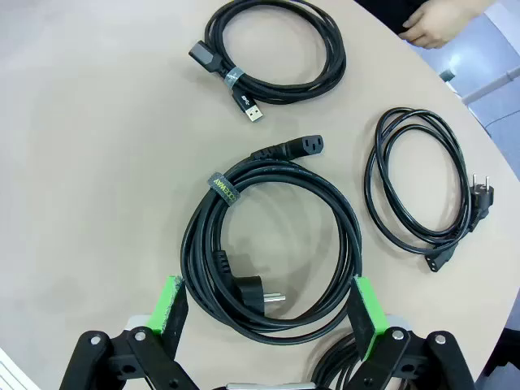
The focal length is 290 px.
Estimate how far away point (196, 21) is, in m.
0.271
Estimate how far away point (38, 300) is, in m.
0.212
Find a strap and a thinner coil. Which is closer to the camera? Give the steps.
Strap: at (221, 189), depth ~ 22.5 cm
Thinner coil: at (375, 174), depth ~ 28.5 cm
Depths: 22.5 < 28.5
Closer: strap
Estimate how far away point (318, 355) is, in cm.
25.4
